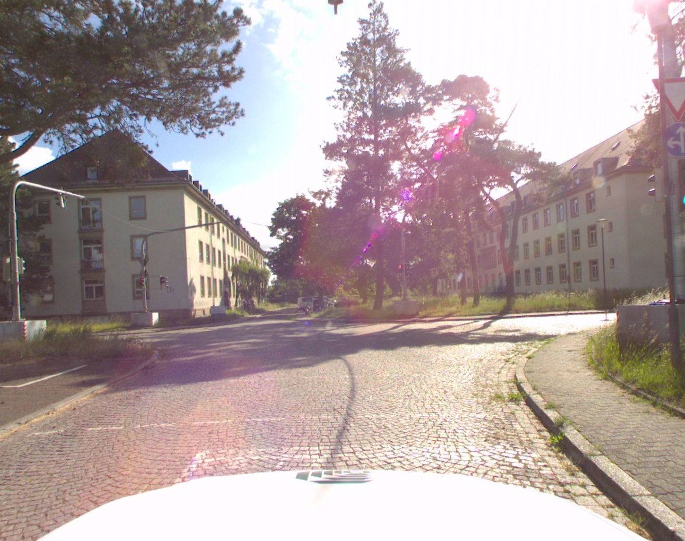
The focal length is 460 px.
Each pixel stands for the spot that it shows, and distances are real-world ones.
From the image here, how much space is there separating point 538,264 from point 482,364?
5487 cm

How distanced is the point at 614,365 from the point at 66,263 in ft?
141

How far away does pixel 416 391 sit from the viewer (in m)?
7.09

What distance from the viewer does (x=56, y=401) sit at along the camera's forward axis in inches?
290

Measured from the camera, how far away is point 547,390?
6.72 m

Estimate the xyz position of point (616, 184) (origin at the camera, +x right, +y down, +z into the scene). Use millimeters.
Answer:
(25650, -7950, 44659)

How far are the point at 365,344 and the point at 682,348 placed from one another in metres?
9.00

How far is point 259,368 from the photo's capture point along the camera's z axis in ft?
32.5

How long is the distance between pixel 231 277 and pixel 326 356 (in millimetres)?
51288

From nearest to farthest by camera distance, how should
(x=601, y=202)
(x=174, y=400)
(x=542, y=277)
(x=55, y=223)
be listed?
(x=174, y=400) < (x=55, y=223) < (x=601, y=202) < (x=542, y=277)

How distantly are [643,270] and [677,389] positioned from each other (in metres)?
43.9

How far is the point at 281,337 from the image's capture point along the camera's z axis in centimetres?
1822

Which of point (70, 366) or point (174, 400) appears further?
point (70, 366)

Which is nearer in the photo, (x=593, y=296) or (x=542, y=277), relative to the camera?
(x=593, y=296)

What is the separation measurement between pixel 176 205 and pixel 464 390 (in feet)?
125

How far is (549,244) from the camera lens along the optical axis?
5753 centimetres

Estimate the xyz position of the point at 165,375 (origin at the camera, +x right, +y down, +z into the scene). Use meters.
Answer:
(-3.84, 2.25, 9.63)

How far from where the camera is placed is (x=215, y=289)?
5156 centimetres

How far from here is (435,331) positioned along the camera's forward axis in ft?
60.2

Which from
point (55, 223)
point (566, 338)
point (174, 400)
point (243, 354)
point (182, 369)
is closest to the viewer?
point (174, 400)

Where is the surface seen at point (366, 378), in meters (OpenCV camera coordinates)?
(0.41, 1.95, 8.30)

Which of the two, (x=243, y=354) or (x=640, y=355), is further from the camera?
(x=243, y=354)

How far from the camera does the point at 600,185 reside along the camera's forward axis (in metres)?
47.2
